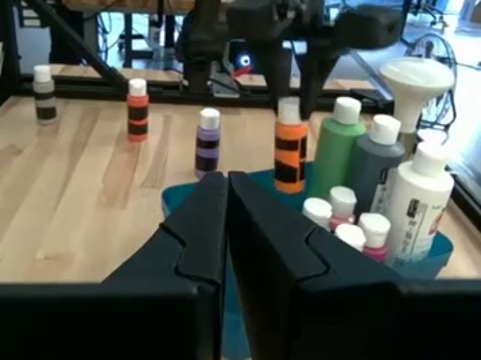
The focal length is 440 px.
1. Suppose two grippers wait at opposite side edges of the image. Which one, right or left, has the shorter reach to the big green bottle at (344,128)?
Right
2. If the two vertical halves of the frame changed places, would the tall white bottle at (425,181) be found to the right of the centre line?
No
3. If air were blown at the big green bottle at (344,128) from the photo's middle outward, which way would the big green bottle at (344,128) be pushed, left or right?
Right
